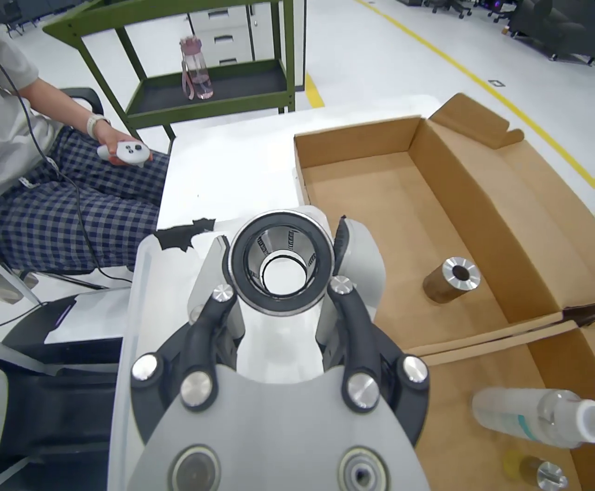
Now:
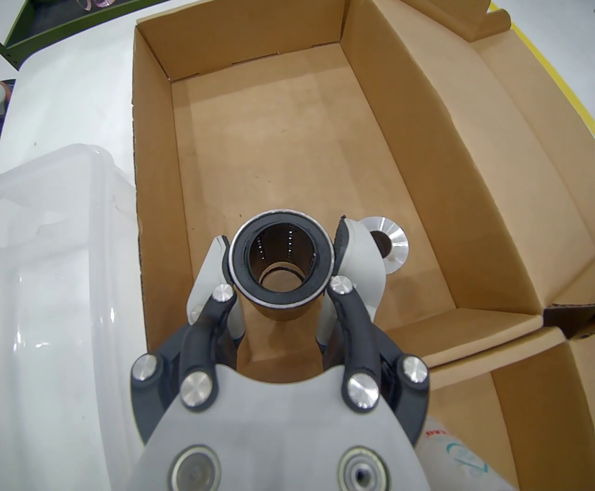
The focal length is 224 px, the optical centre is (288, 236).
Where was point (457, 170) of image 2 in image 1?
[500, 233]
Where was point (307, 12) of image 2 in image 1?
[392, 135]
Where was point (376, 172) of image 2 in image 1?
[443, 233]
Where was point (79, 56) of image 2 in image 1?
[225, 142]
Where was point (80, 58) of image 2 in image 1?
[226, 143]
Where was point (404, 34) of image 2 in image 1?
[459, 155]
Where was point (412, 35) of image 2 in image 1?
[463, 155]
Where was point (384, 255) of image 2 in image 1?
[464, 279]
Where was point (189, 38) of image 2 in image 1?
[321, 146]
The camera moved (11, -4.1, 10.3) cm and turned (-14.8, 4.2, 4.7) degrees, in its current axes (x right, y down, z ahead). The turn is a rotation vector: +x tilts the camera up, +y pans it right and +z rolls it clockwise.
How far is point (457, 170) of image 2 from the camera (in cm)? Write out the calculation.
In image 1: (500, 233)
Lens distortion: too large to triangulate
Depth ≈ 14.1 cm
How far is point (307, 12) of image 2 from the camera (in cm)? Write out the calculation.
In image 1: (392, 135)
Lens distortion: too large to triangulate
Depth ≈ 21.2 cm
